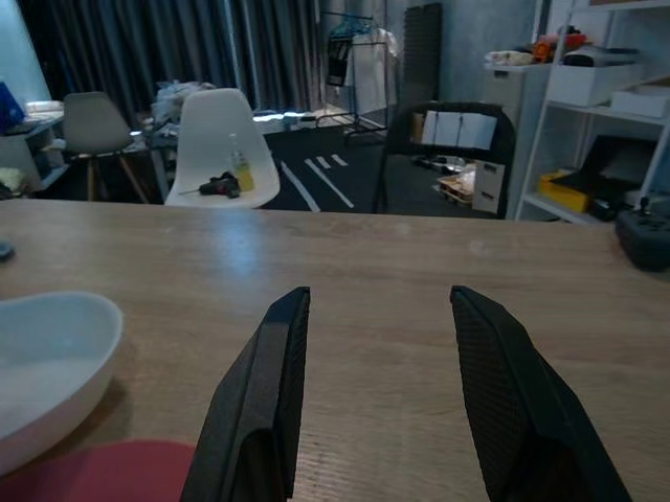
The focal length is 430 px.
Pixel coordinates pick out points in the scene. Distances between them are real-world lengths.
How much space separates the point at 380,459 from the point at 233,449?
197mm

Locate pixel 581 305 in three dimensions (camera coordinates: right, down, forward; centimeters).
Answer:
(20.6, 5.0, 35.3)

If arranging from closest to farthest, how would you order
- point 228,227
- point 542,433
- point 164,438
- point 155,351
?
point 542,433 < point 164,438 < point 155,351 < point 228,227

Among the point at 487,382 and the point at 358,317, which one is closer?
the point at 487,382

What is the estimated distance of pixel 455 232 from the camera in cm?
48.9

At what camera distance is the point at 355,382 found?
28.7cm

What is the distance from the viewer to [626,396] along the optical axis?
0.864 feet

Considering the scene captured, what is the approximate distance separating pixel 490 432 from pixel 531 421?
0.050 feet

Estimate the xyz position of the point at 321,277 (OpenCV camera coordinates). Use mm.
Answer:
(-13, 31, 415)

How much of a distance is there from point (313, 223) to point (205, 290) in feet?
0.573

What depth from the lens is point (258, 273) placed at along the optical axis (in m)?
0.427

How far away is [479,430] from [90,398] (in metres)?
0.234

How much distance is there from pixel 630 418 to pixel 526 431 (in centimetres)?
24.4

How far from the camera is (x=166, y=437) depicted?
25.3 cm

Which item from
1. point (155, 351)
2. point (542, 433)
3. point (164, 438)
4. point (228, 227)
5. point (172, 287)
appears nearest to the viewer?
point (542, 433)

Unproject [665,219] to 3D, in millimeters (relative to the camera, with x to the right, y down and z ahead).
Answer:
(321, -26, 411)

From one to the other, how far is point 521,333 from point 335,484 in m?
0.180

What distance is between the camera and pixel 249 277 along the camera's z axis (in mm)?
421

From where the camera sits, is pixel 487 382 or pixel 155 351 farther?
pixel 155 351

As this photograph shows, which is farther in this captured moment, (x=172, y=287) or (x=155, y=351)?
(x=172, y=287)

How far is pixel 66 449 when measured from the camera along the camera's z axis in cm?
24.8

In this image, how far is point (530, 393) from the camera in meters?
0.070

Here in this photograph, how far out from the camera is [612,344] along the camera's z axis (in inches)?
12.13
